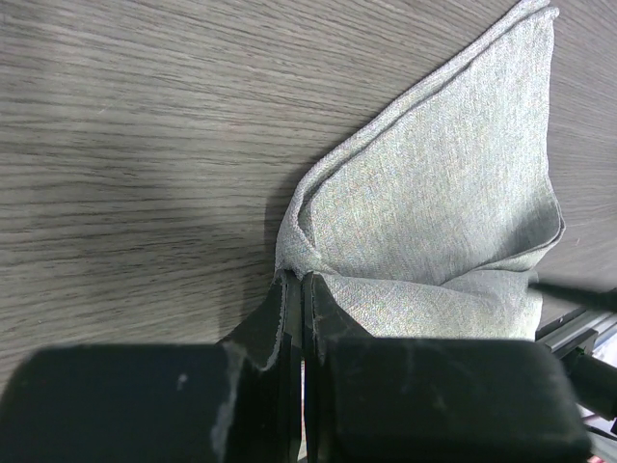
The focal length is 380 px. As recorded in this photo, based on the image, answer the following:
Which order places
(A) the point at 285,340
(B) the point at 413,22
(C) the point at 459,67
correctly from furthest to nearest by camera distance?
(C) the point at 459,67
(B) the point at 413,22
(A) the point at 285,340

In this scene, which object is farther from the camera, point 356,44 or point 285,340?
point 356,44

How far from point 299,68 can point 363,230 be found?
7.6 cm

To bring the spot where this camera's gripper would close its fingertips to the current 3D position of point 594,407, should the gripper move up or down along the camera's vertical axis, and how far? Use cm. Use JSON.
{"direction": "down", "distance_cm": 18.6}

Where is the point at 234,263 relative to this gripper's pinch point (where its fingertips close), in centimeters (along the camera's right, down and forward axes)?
(-2.4, -0.7, -0.8)

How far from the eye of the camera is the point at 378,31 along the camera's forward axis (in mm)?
149

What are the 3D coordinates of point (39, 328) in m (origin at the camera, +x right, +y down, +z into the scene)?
(-0.077, 0.027, 0.107)

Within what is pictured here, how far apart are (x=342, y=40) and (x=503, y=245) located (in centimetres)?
19.1

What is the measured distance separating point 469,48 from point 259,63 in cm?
11.9

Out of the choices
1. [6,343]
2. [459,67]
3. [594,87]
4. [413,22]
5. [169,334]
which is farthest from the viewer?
[594,87]

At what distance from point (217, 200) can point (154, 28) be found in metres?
0.05

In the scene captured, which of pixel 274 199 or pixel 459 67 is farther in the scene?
pixel 459 67

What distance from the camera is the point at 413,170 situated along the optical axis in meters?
0.18

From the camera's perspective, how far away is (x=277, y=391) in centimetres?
4.7

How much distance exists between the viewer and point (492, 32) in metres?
0.19

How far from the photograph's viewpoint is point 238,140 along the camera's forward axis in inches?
5.00

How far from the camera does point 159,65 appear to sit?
10.6cm

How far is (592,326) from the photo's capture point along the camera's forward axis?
0.52 meters

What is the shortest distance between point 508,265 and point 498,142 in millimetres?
86

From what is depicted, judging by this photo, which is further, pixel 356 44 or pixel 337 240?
pixel 337 240

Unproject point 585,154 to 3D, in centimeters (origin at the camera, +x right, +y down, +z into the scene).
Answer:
(23.8, -6.8, 32.3)

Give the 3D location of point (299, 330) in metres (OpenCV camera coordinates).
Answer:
(-0.002, 0.022, 0.088)

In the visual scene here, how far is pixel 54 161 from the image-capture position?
9.8 centimetres

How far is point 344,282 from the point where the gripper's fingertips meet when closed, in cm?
2.3

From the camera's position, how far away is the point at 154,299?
0.413 feet

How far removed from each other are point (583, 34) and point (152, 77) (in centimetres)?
28.8

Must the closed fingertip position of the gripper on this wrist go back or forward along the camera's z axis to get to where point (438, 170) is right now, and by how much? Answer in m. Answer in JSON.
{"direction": "forward", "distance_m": 0.048}
